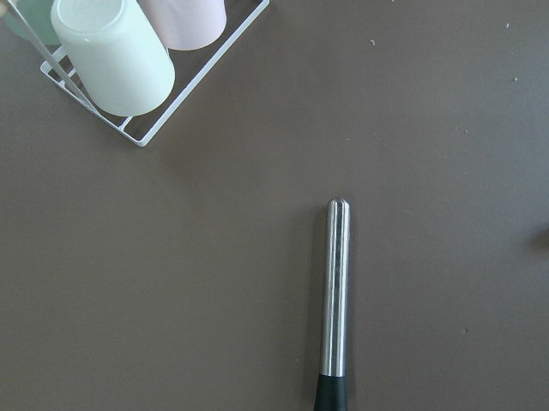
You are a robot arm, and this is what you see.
Is point 33,226 farther from the camera than point 467,94, or is it the other way around?
The more distant is point 467,94.
Is point 59,266 farther from the camera than point 316,26, or is it the other way around?
The more distant is point 316,26.
Is point 468,173 farther from the camera than point 43,326, or is it the other way around?
The more distant is point 468,173.
How far off is point 432,205 from whoever took this picture?
I'd estimate 437 mm.
Taking depth into account, what's the distance between point 467,94 and point 432,205?
Somewhere around 142 mm.
Point 468,173 and point 33,226: distance?
My estimate is 463 mm.
Quick check: how far is point 316,26 from point 43,326?
Somewhere around 429 mm.
